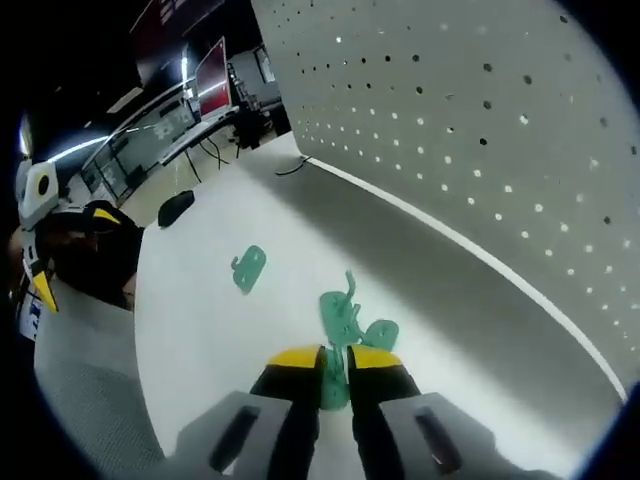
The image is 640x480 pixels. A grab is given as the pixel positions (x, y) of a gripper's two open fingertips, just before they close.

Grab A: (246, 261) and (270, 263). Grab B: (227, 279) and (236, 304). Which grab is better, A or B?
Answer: A

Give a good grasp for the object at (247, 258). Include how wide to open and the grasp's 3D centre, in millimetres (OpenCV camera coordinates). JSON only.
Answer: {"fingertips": [[233, 269], [272, 279]], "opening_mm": 54, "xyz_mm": [-80, 28, 196]}

